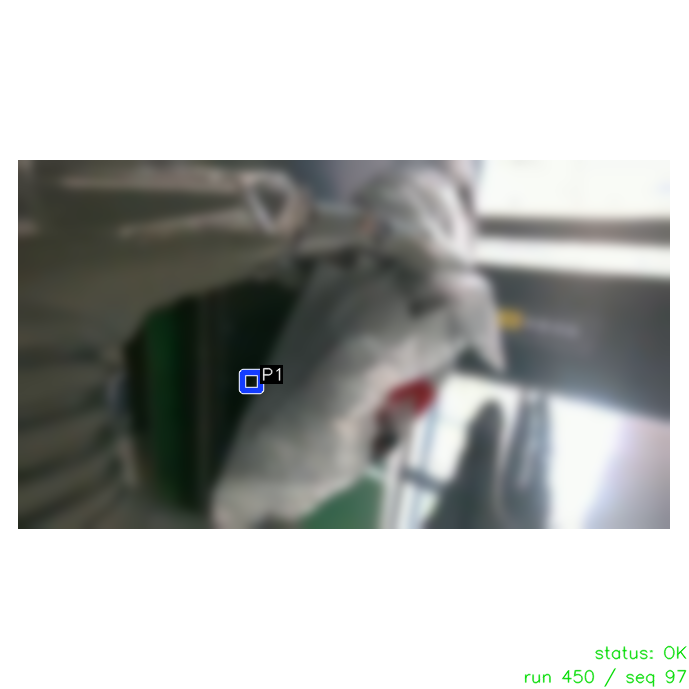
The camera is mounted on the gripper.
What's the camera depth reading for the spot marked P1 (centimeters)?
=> About 30.5 cm.
